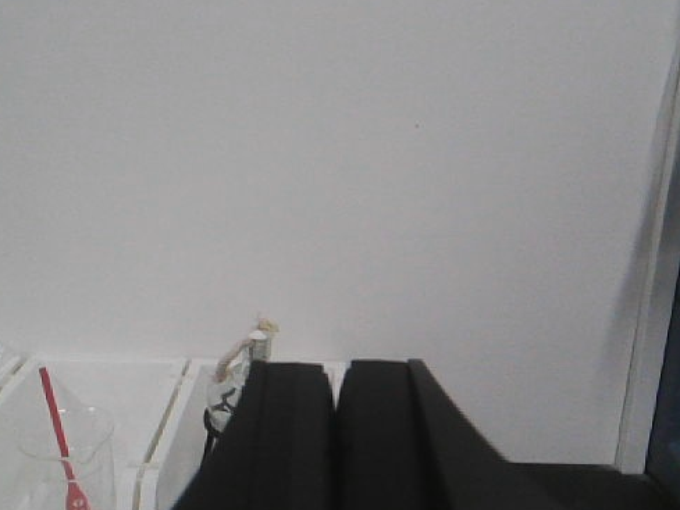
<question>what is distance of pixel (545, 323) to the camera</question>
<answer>0.706 m</answer>
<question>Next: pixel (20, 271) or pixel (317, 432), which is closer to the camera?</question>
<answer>pixel (317, 432)</answer>
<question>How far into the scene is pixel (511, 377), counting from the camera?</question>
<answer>0.726 m</answer>
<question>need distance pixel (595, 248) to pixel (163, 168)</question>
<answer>0.427 m</answer>
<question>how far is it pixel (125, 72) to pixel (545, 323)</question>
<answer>0.475 m</answer>
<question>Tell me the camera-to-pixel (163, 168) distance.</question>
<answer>0.644 m</answer>
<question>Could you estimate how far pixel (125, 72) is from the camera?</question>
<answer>0.616 m</answer>
